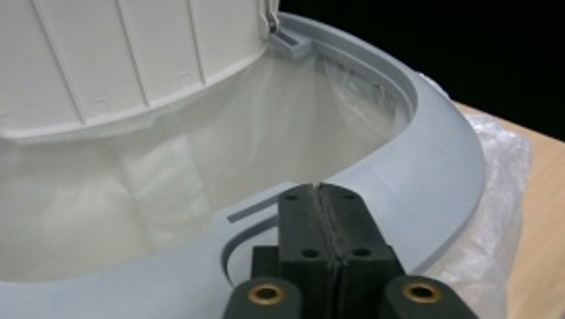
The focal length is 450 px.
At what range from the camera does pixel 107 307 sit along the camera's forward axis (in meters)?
0.102

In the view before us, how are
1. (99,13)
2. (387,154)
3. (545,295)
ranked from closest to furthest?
(387,154)
(99,13)
(545,295)

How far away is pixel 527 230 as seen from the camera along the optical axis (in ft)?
1.433

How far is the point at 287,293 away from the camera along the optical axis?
0.069 meters

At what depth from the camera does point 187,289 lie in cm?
8.8

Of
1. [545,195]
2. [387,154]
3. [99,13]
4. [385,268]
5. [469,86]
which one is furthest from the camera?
[469,86]

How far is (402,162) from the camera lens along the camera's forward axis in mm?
134

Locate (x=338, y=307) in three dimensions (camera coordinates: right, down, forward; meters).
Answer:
(0.010, 0.027, 0.079)

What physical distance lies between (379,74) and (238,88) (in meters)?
0.082

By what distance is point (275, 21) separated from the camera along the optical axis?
24.7 cm

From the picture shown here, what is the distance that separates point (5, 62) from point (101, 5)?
1.87 inches

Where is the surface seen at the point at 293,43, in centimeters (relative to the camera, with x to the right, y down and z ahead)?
(0.6, -6.2, 24.4)

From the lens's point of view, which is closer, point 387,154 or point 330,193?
point 330,193

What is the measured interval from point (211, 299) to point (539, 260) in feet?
1.361

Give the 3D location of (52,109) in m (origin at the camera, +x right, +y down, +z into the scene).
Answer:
(-0.109, -0.024, 0.211)

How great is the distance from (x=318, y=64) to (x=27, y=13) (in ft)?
0.456

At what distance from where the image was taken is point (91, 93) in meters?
0.217

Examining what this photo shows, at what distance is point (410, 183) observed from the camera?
0.129 metres

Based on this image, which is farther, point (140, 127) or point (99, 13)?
point (140, 127)

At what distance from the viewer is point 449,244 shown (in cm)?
11.9

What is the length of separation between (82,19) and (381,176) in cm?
15.4

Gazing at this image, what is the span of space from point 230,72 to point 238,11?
0.105ft

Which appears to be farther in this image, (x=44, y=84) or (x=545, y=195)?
(x=545, y=195)
